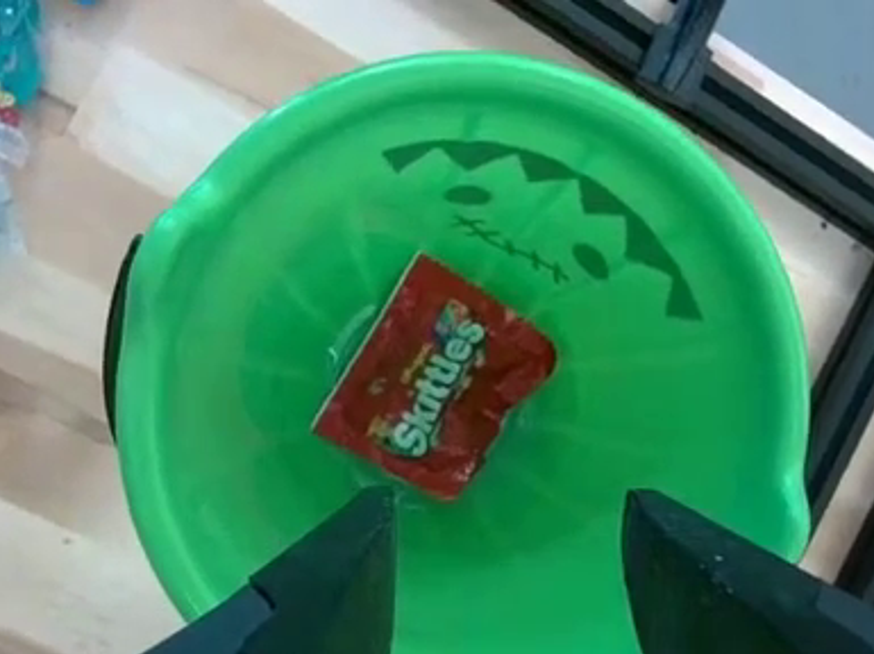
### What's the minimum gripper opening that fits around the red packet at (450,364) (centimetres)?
My estimate is 6.3 centimetres.

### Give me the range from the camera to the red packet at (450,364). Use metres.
0.291 metres.

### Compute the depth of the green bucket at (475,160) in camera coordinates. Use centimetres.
The camera is 21.0 centimetres from the green bucket at (475,160).

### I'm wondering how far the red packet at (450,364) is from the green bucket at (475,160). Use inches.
Roughly 3.9 inches.

